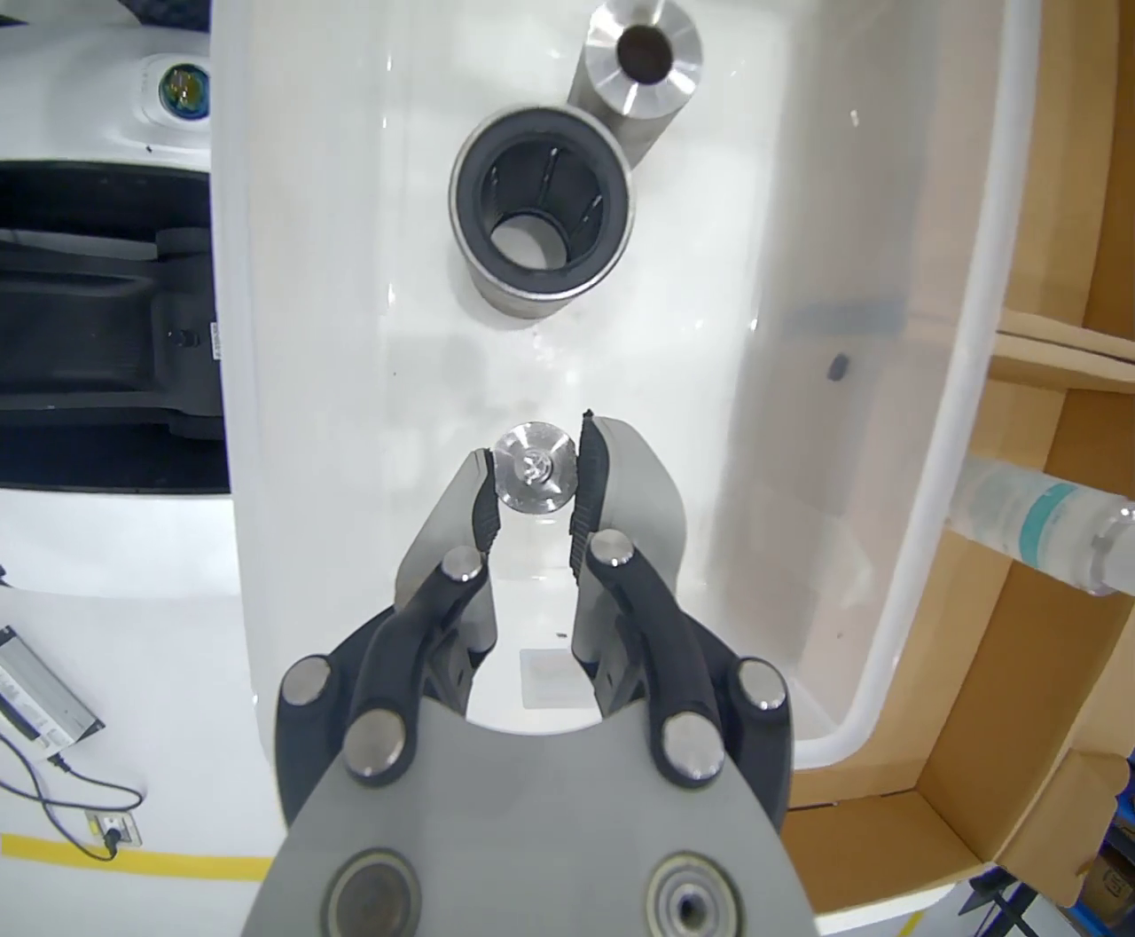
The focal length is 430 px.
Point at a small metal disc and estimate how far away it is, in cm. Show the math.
Pixel: (531, 485)
Edges: (536, 421), (536, 515)
Size in the image = 515 - 421 = 94 px
Actual size ~ 2.8 cm
Depth = focal length * actual size / size in the image = 430 * 2.8 / 94 = 12.8 cm
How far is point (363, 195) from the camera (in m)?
0.165
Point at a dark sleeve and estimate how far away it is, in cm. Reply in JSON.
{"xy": [542, 192], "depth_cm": 14.7}
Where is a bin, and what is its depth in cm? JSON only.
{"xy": [966, 373], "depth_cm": 10.9}
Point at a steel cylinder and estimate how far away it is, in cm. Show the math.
Pixel: (622, 105)
Edges: (587, 31), (682, 107)
Size in the image = sqrt((682 - 587)**2 + (107 - 31)**2) = 122 px
Actual size ~ 3.6 cm
Depth = focal length * actual size / size in the image = 430 * 3.6 / 122 = 12.7 cm
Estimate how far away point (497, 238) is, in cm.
17.7
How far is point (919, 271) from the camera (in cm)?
11.9
